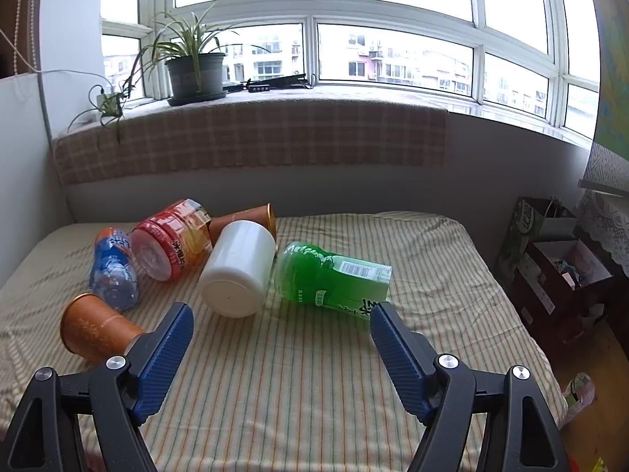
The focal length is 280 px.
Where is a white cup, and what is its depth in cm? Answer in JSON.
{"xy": [233, 282], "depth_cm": 26.0}
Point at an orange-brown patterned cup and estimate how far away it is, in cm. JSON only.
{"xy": [93, 329], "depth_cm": 20.2}
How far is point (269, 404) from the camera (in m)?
0.207
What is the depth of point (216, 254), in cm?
28.9
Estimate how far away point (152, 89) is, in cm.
106.6
